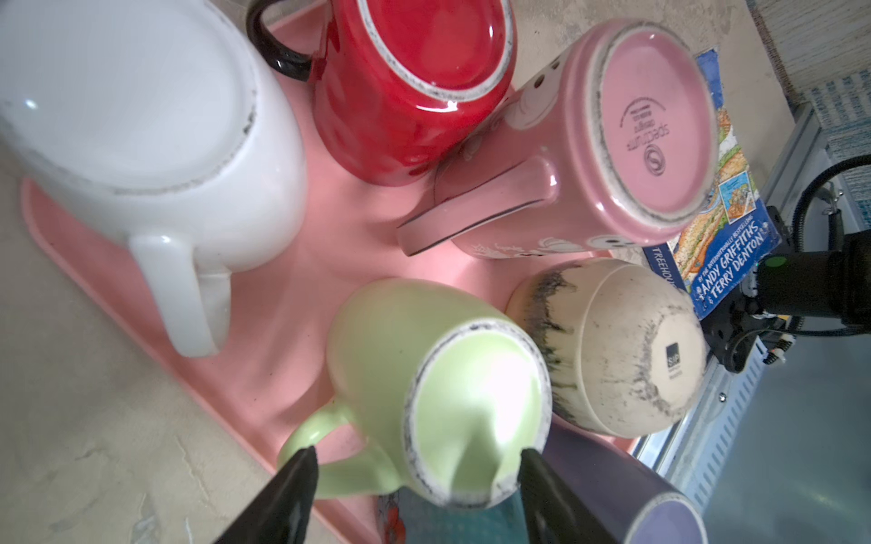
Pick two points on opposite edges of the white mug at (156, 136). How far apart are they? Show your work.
True size ≈ 5.8 cm
Opposite edges: (68, 210), (257, 54)
Apparent size = √((257 - 68)² + (210 - 54)²) = 245 px
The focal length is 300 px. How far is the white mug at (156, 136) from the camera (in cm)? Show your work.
Distance from the camera = focal length · true size / apparent size = 300 · 5.8 / 245 = 7.1 cm
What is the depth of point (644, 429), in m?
0.159
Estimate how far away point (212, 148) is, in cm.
7.6
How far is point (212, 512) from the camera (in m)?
0.160
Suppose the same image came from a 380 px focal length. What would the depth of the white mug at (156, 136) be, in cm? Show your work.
Distance from the camera = focal length · true size / apparent size = 380 · 5.8 / 245 = 9.0 cm
